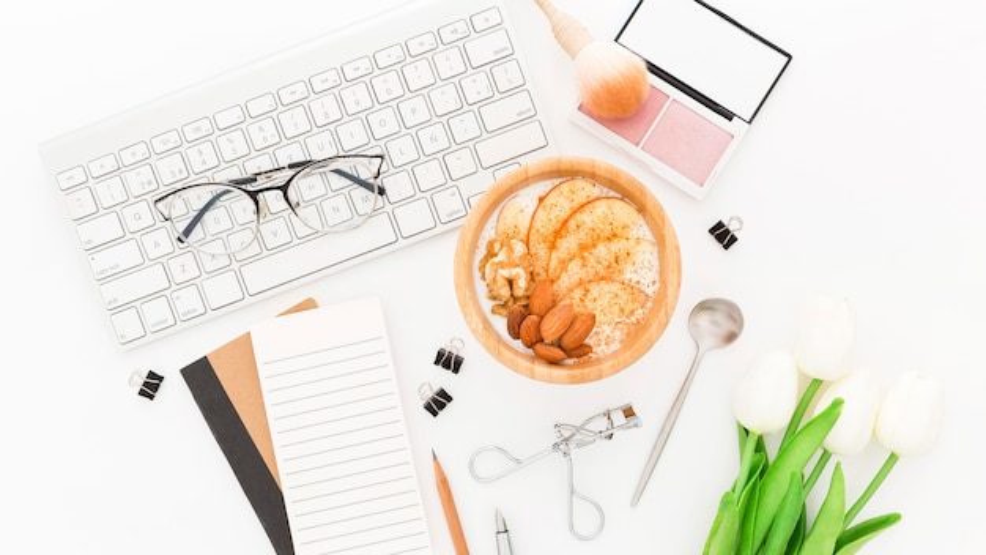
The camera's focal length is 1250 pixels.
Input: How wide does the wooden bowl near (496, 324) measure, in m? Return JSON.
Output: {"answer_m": 0.126}
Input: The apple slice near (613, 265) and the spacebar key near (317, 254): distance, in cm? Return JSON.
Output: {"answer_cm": 18.4}
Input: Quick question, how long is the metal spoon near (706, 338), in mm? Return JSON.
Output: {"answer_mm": 138}
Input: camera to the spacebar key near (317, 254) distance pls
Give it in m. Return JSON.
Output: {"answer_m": 0.765}
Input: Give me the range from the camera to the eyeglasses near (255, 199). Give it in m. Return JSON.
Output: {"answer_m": 0.761}
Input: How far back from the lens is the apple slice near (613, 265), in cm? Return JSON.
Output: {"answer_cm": 71.4}
